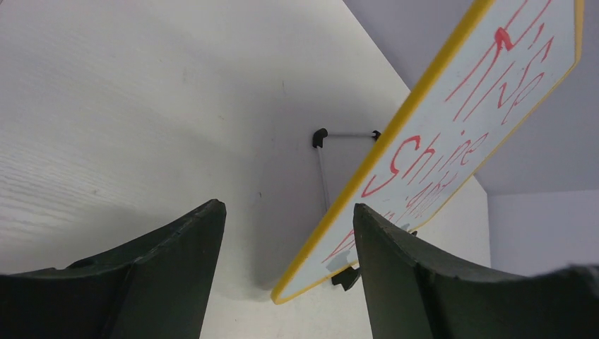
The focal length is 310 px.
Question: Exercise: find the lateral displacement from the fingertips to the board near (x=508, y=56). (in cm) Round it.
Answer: 13 centimetres to the right

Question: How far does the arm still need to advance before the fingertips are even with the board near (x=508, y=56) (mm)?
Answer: approx. 93 millimetres

